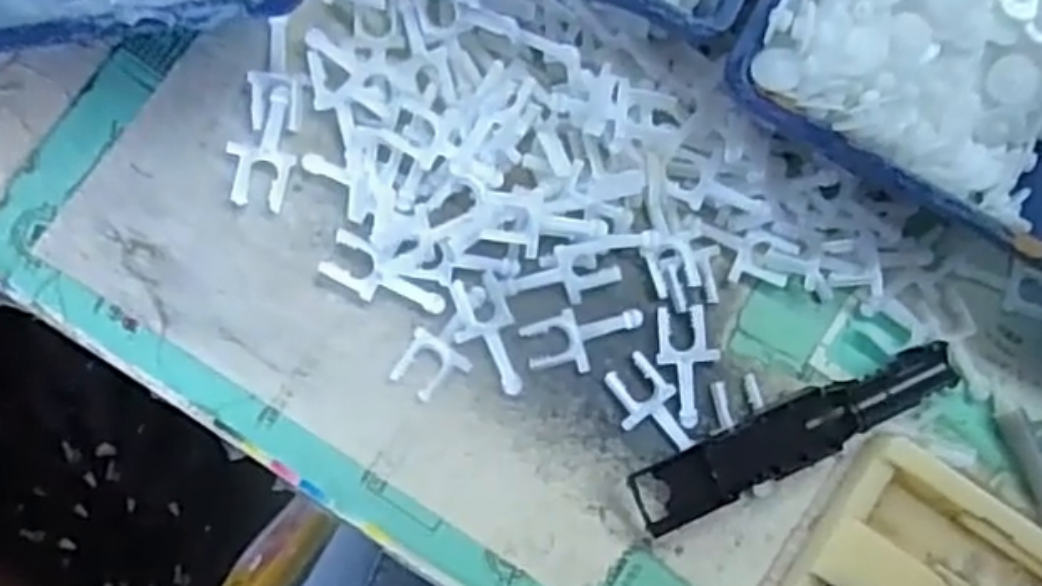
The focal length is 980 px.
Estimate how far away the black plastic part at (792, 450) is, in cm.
33.5
